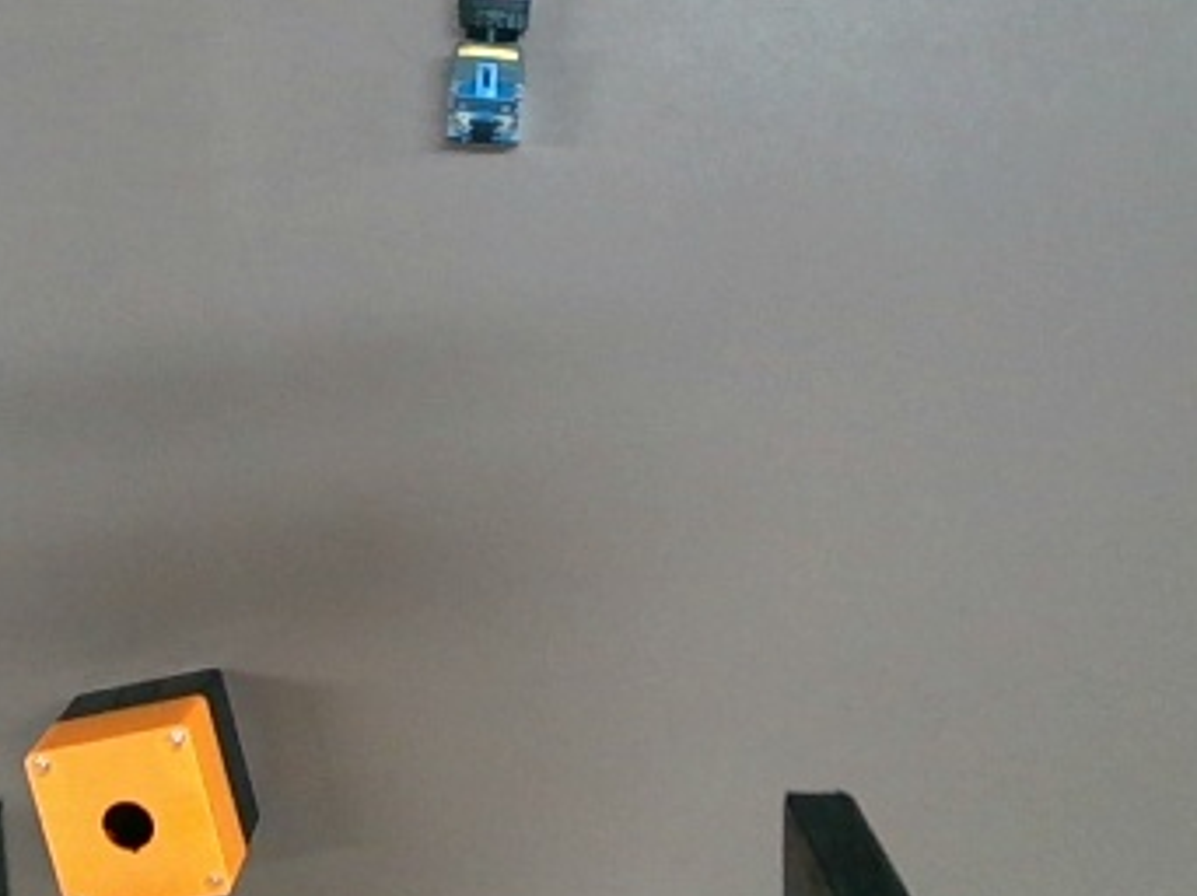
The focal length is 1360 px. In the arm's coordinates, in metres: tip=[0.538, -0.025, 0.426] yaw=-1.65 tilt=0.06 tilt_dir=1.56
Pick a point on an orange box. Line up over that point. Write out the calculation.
Orange box: at (138, 778)
Where the gripper would land: (512, 349)
Gap right in the picture ≈ -0.154 m
Gap up in the picture ≈ -0.170 m
Picture right, in the arm's axes = (cos(yaw), sin(yaw)) = (cos(-1.65), sin(-1.65)) = (-0.079, -0.997)
Picture up, in the arm's axes = (-sin(yaw), cos(yaw)) = (0.997, -0.079)
Move = gap right × picture right + gap up × picture up = -0.154 × (-0.079, -0.997) + (-0.170) × (0.997, -0.079) = (-0.157, 0.167) m
Target = tip + move = (0.538, -0.025) + (-0.157, 0.167) = (0.381, 0.142) m
Distance to move = √((-0.157)² + 0.167²) = 0.229 m
Lined up before moving (within 0.02 m)? 0.229 ≥ 0.02, so no
